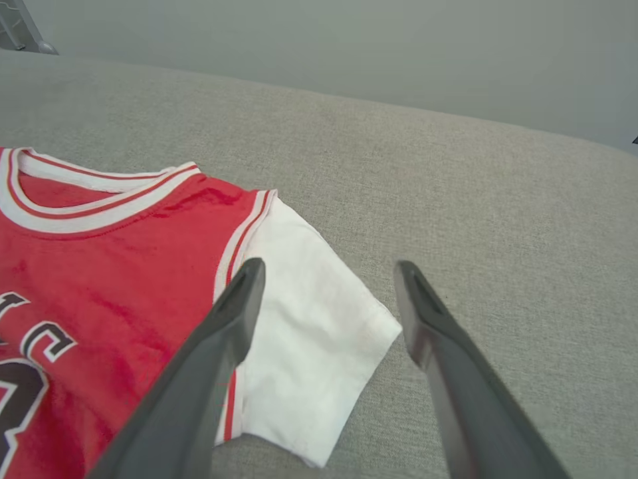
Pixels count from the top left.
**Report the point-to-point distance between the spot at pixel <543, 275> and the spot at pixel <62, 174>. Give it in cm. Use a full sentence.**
Going straight from the spot at pixel <543, 275> to the spot at pixel <62, 174> covers 37.5 cm.

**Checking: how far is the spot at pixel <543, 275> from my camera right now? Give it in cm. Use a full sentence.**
The distance between the lens and the spot at pixel <543, 275> is 23.3 cm.

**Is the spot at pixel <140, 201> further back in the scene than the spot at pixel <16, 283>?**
yes

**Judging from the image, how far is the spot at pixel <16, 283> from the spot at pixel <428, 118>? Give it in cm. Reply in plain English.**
Straight-line distance, the spot at pixel <16, 283> to the spot at pixel <428, 118>: 38.2 cm.

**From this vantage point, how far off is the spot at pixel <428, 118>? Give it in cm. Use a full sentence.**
The spot at pixel <428, 118> lies at roughly 36.0 cm from the camera.

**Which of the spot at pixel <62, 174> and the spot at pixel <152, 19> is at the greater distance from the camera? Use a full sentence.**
Checking the spot at pixel <62, 174> against the spot at pixel <152, 19>, the farther from the camera turns out to be the spot at pixel <152, 19>.

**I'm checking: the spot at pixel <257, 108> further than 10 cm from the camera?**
yes

